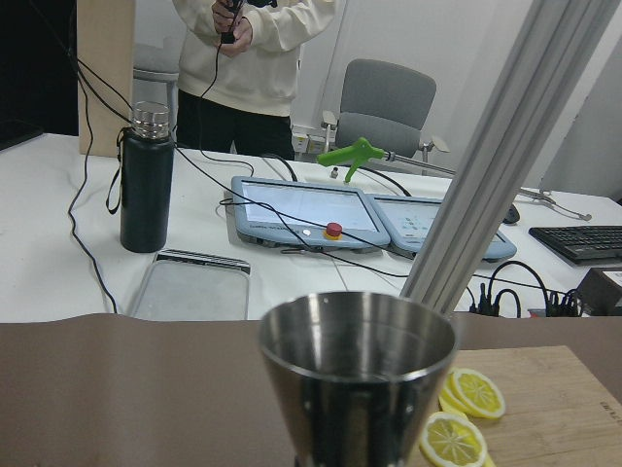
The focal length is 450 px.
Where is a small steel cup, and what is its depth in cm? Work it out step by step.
Location: (331, 389)
Edge pixels: (271, 379), (441, 379)
Size in pixels = 441 − 271 = 170 px
Actual size ≈ 7.7 cm
Depth = focal length × actual size / size in pixels = 450 × 7.7 / 170 = 20.4 cm
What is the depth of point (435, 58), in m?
2.49
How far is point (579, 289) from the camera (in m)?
0.92
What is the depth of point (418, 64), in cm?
247.5
